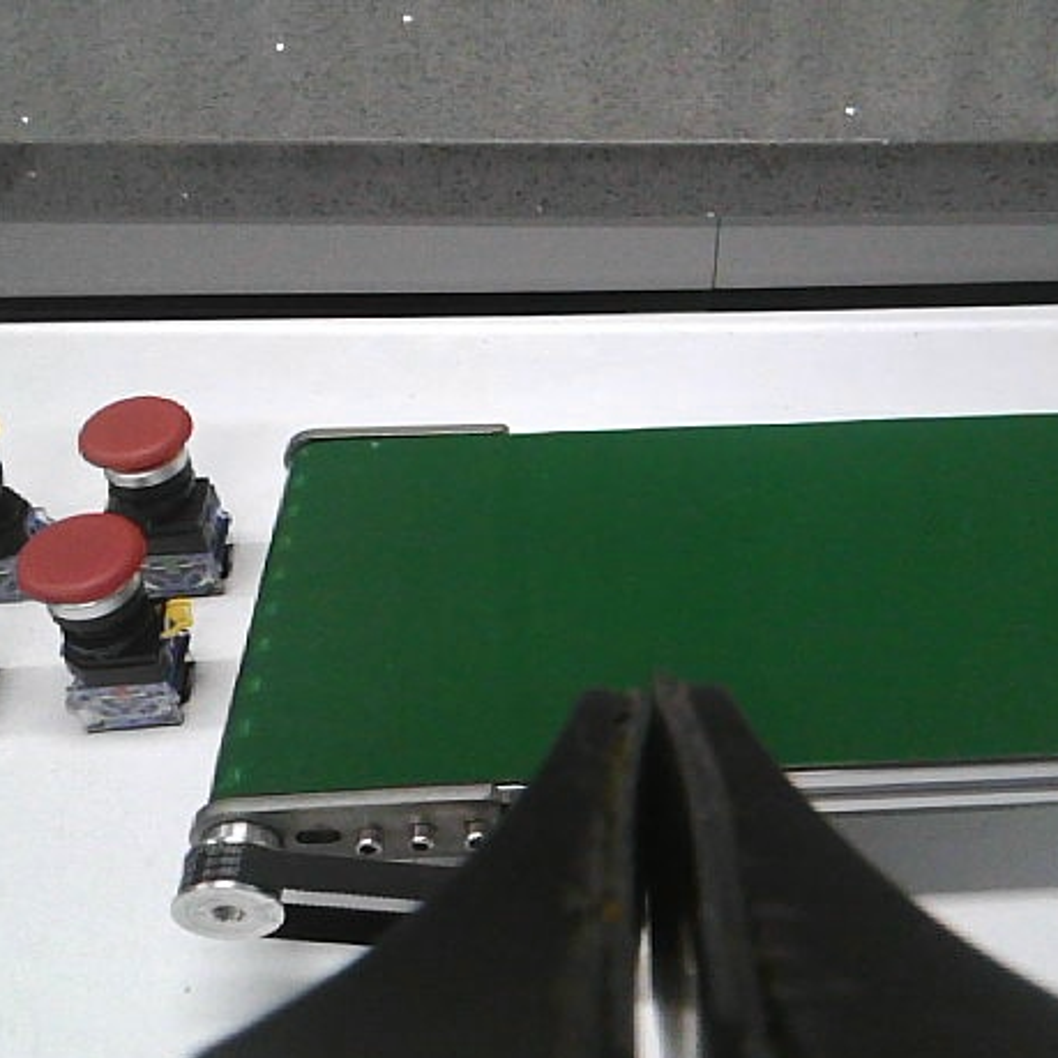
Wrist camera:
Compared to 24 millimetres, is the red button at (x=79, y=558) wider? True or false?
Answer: true
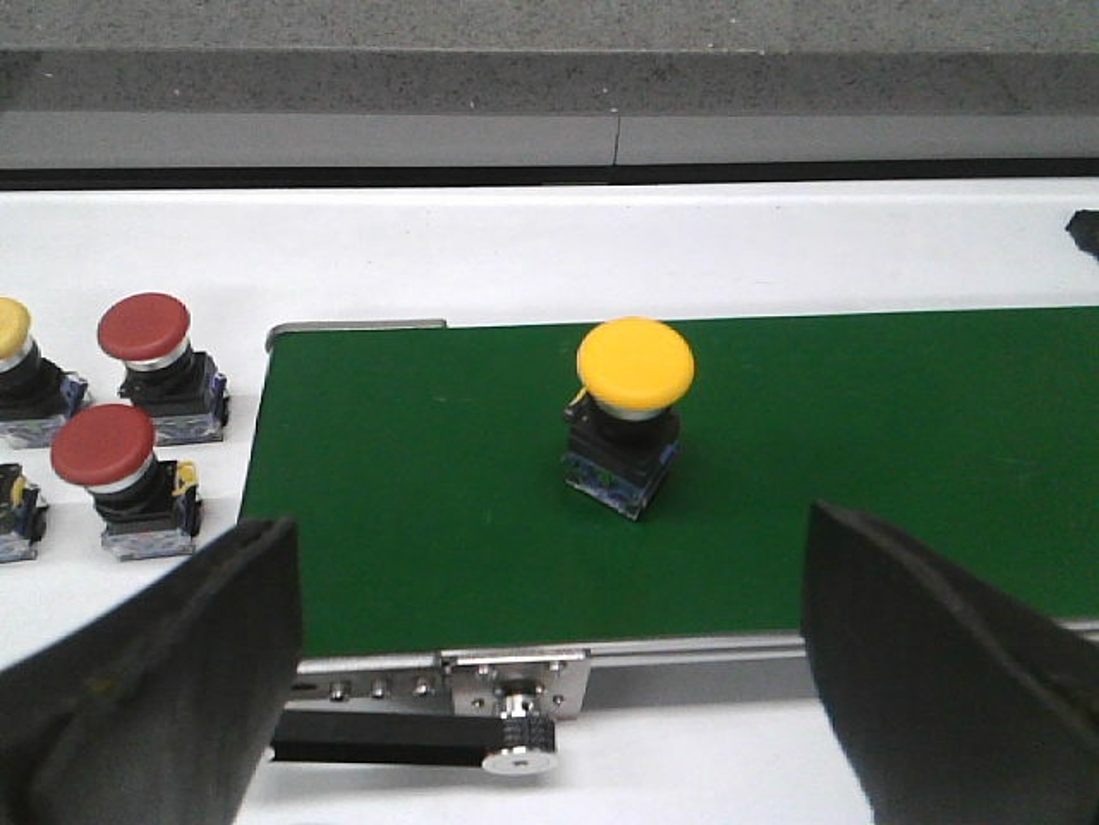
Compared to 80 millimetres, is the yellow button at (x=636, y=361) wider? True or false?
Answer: false
